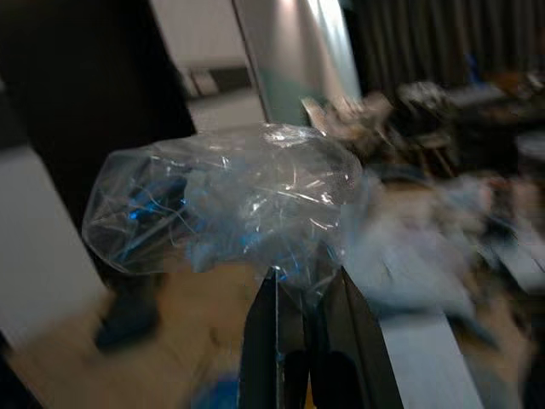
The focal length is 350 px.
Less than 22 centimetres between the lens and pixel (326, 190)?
yes

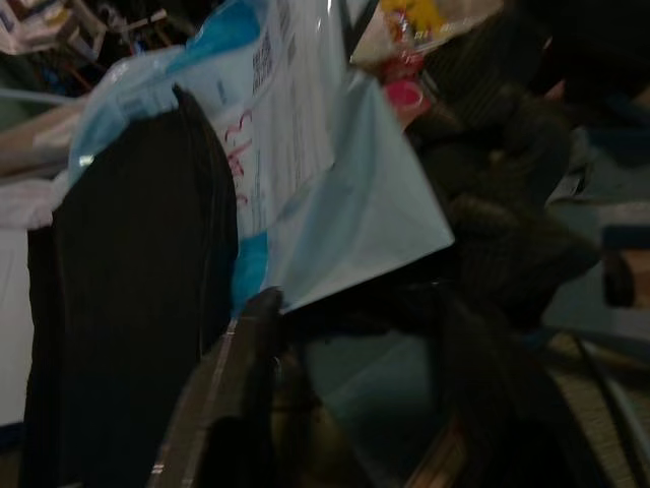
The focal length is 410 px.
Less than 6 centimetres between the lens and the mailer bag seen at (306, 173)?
no

